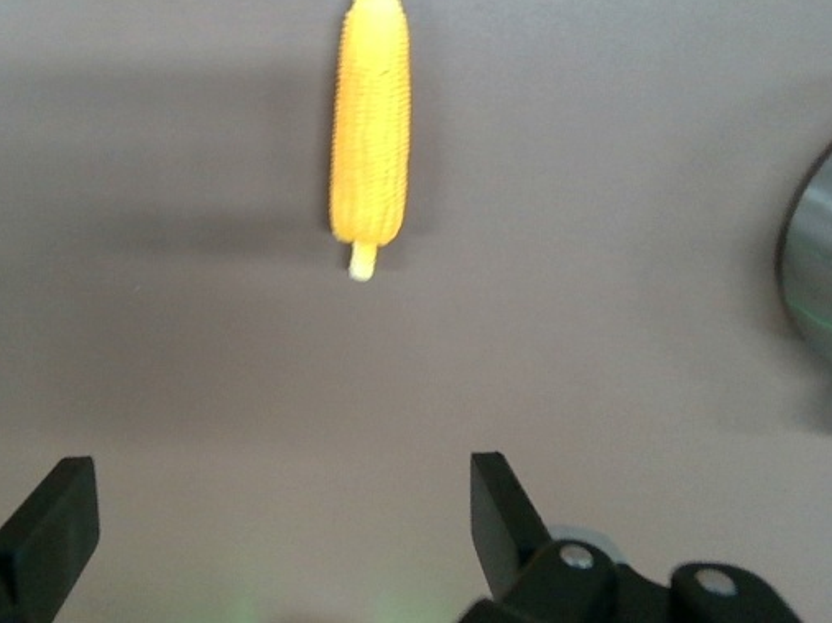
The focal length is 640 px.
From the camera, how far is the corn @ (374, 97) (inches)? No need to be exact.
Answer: 16
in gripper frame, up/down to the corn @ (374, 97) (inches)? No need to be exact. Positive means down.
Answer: -5
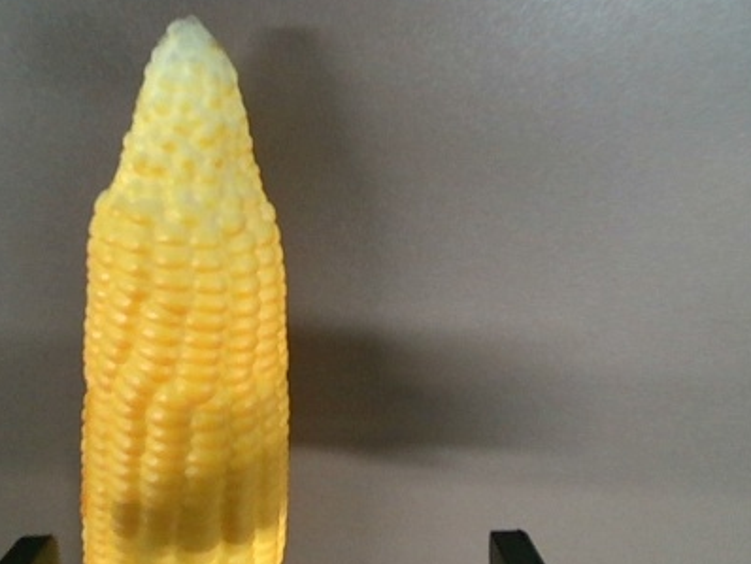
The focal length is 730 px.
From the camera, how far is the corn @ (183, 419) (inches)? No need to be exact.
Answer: 6
